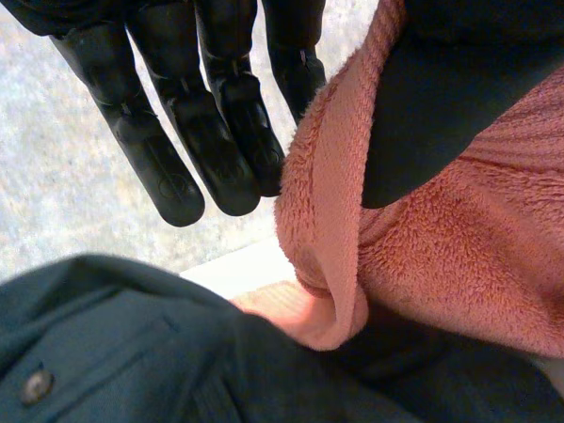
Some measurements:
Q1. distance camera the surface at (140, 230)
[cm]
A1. 58.1

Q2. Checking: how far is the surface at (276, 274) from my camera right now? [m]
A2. 0.434

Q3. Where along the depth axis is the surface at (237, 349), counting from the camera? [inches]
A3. 6.6

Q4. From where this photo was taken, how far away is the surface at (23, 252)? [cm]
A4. 54.1

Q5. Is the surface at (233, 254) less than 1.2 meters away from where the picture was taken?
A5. yes

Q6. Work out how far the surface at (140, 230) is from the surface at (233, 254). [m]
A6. 0.152

